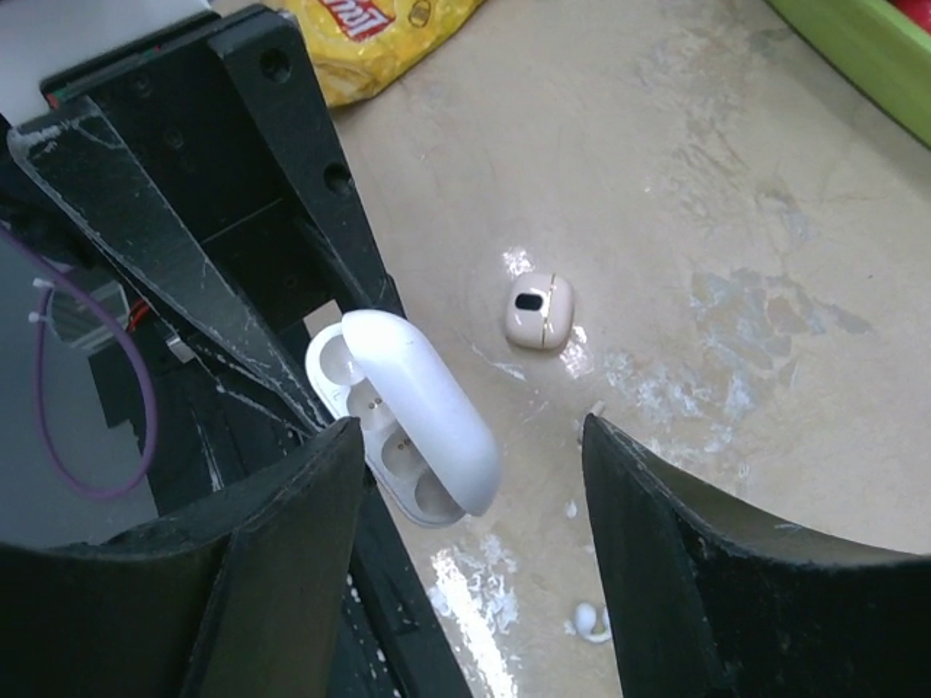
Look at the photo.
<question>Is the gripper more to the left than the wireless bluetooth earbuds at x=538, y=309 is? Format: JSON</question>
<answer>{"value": true}</answer>
